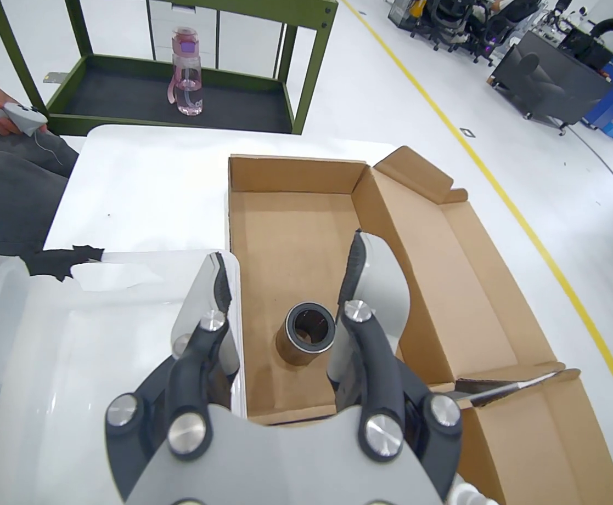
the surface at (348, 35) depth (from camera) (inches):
110.6
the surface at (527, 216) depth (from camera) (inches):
67.9
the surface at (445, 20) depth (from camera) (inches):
135.8
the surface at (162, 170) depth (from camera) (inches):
16.0
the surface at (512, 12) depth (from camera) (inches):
126.7
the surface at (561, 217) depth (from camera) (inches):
73.8
